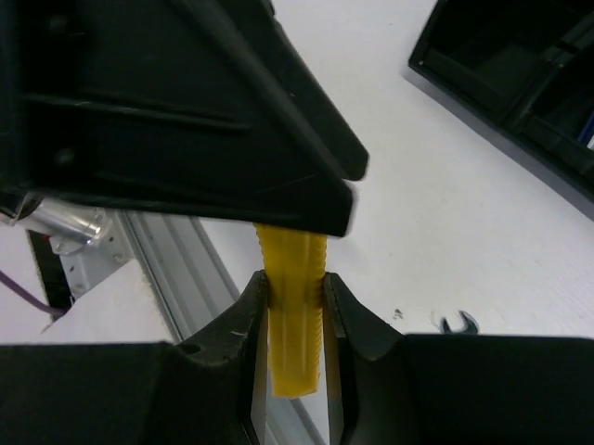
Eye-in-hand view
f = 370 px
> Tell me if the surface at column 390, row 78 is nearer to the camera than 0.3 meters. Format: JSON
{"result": false}
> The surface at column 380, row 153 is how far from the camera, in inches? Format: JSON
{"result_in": 15.0}
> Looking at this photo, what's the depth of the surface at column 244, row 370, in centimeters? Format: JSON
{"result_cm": 7.8}
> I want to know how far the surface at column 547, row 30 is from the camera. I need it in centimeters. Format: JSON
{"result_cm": 37.5}
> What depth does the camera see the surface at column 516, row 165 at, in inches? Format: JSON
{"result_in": 13.3}
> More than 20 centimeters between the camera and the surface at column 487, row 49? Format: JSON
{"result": true}
